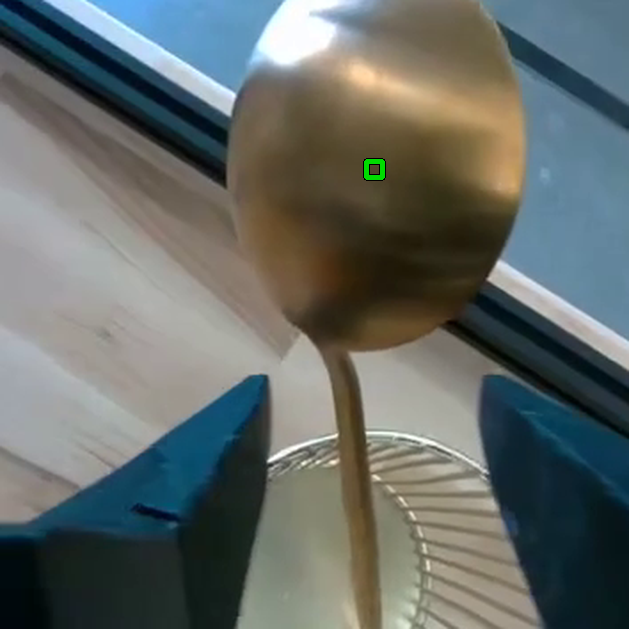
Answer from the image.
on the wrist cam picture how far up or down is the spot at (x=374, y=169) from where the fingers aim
4.6 centimetres up
